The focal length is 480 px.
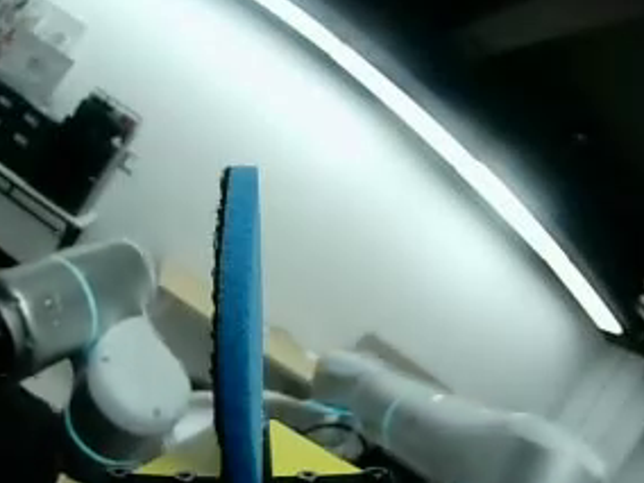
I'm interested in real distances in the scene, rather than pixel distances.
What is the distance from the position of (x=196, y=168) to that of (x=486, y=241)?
2.376 m

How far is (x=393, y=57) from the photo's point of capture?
121.12 inches

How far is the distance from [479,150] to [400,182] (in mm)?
645

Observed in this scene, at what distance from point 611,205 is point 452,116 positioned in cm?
186.2

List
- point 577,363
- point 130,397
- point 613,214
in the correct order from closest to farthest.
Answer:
point 130,397 < point 613,214 < point 577,363

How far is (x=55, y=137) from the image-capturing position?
2346 millimetres

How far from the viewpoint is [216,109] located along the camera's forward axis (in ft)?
9.890

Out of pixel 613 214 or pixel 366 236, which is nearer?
pixel 366 236

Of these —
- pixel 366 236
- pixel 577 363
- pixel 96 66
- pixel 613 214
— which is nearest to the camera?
pixel 96 66

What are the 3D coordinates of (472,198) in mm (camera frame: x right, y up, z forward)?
(1223, 342, 3727)

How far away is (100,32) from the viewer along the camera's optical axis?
271.8 centimetres

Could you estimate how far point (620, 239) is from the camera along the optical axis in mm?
3923

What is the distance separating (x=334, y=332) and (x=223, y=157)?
4.859 ft

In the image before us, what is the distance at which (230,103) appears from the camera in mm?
3037

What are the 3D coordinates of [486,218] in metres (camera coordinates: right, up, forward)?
(1.362, 0.184, 3.793)

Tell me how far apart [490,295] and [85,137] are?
3.320m

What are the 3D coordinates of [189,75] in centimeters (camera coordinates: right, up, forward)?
(-84.9, 109.6, 293.3)

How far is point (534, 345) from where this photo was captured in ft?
13.673

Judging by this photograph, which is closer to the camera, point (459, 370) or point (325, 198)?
point (325, 198)

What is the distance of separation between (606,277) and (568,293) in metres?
0.436

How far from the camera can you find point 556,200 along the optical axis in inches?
143.67

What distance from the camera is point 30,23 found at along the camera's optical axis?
2.553 metres
